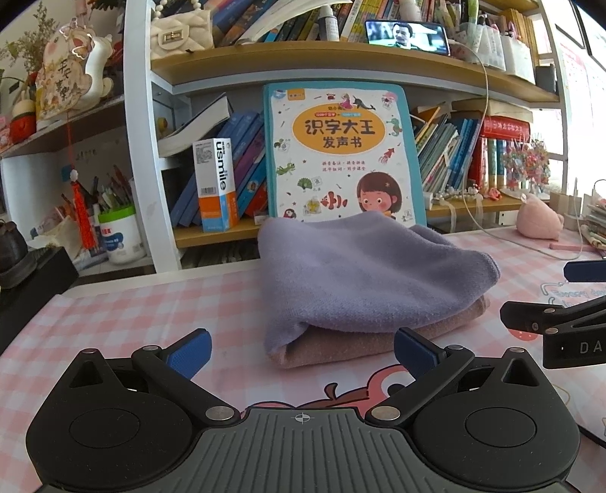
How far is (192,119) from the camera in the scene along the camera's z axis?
371mm

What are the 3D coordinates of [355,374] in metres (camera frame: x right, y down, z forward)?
(0.037, 0.082, 0.191)

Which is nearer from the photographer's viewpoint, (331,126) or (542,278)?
(542,278)

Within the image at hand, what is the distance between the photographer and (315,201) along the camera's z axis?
0.408 metres

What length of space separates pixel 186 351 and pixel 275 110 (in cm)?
40.6

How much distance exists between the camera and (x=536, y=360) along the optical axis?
16.1 centimetres

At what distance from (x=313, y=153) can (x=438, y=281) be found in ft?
0.946

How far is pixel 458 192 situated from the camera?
20.21 inches

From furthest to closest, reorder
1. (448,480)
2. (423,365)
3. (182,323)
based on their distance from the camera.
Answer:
(182,323) > (423,365) > (448,480)

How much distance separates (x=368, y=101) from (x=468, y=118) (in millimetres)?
340

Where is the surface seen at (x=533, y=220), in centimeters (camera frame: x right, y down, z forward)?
(41.6, -7.5, 38.3)

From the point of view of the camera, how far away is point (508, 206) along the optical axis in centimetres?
49.1

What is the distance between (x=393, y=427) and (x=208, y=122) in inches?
17.47

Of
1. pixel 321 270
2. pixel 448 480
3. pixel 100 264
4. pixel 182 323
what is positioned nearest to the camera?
pixel 448 480

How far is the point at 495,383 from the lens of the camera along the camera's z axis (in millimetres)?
61

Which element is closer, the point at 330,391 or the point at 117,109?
the point at 330,391

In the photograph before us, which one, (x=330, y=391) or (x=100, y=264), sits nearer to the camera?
(x=330, y=391)

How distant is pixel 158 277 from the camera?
38.7 cm

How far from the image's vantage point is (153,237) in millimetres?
385

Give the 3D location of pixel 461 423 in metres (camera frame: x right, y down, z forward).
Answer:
(0.036, 0.037, 0.049)

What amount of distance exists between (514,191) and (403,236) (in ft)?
1.721

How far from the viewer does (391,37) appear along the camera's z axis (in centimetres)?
36.5

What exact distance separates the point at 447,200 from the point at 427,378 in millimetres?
515
